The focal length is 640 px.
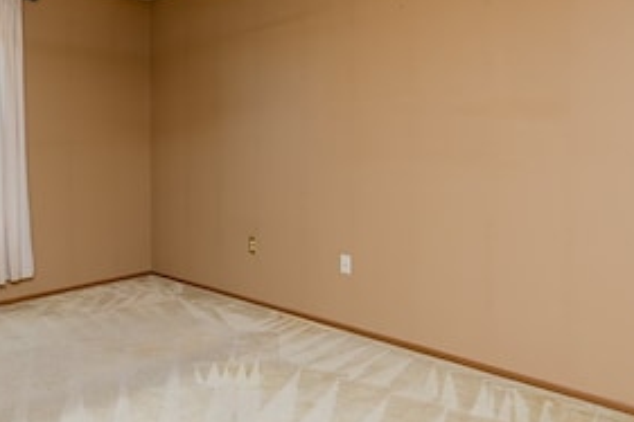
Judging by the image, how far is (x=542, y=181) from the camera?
130 inches

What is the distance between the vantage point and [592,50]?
10.1ft

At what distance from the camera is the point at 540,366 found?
340 centimetres

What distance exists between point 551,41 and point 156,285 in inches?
134

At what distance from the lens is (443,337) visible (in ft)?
12.2

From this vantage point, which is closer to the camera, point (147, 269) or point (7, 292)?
point (7, 292)

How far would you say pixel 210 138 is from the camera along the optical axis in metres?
4.82

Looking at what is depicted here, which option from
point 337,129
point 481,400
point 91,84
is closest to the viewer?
point 481,400

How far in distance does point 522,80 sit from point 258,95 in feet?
6.06

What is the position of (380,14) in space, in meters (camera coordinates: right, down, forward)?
(0.36, -1.18, 3.75)

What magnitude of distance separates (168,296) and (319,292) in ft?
4.10

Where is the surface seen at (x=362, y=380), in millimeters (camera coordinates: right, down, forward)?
(198, 825, 3374)

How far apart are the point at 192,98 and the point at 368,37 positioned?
5.59 feet

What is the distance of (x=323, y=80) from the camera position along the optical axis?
406 centimetres

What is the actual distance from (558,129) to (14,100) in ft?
11.4

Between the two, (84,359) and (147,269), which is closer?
(84,359)

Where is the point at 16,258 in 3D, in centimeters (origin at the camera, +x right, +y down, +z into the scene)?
(-218, 34, 441)

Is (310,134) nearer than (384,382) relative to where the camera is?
No

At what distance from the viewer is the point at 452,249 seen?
364cm

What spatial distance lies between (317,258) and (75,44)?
251cm

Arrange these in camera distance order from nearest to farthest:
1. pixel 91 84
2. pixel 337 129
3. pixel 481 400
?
pixel 481 400, pixel 337 129, pixel 91 84

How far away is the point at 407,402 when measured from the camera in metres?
3.13

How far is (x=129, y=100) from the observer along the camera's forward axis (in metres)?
5.13
